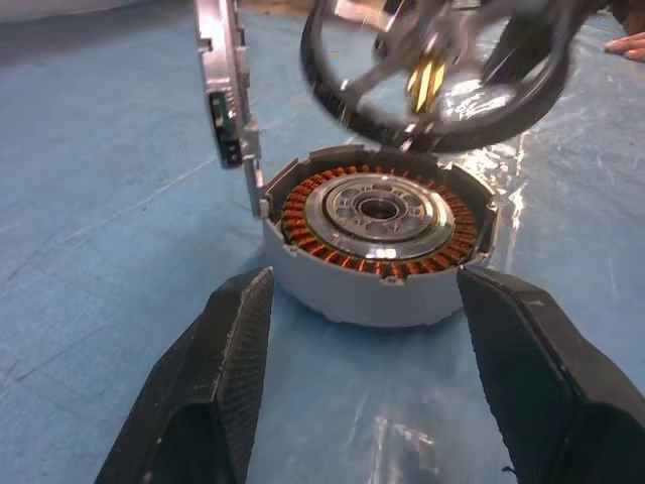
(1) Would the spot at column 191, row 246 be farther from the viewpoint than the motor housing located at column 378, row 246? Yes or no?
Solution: Yes
